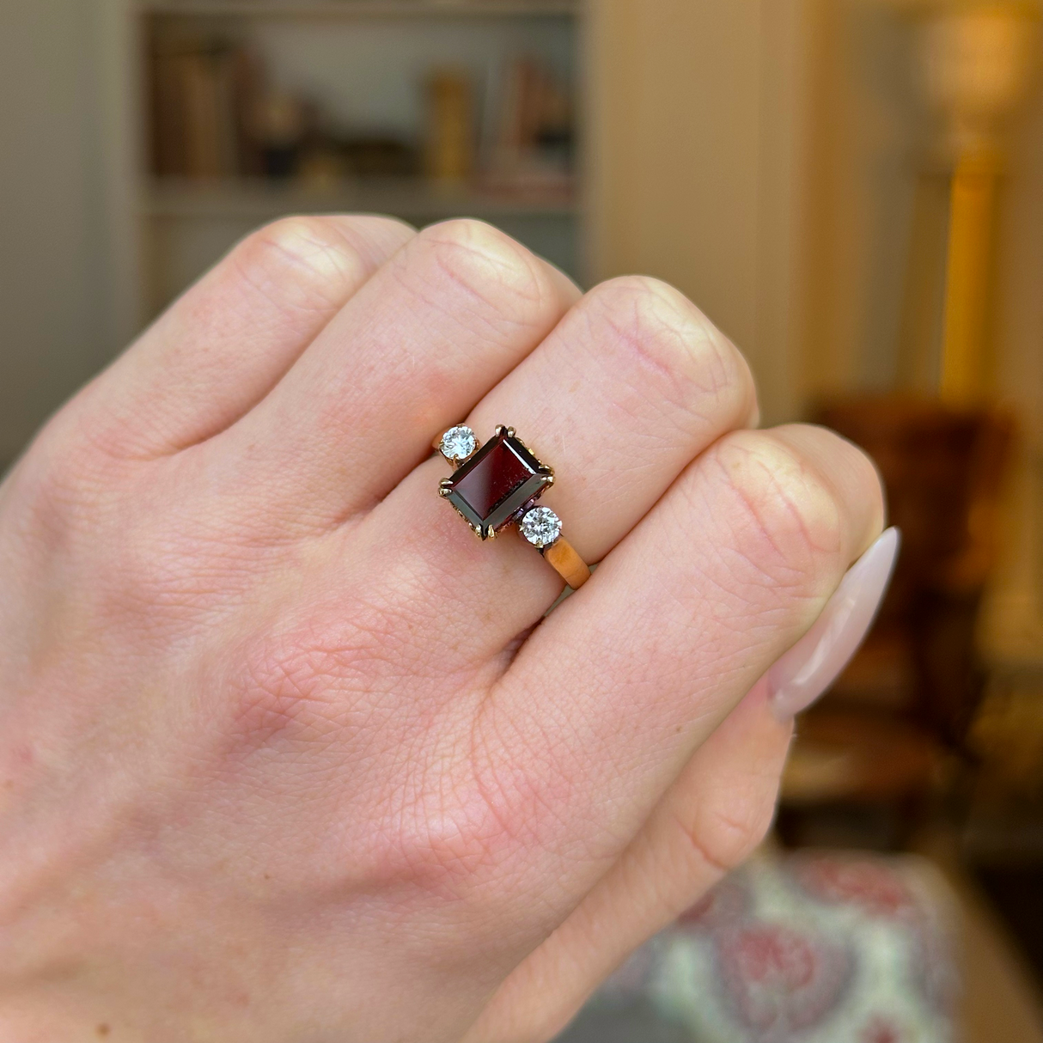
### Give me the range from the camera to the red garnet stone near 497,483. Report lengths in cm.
~16.0 cm

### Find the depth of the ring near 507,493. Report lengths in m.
~0.161 m

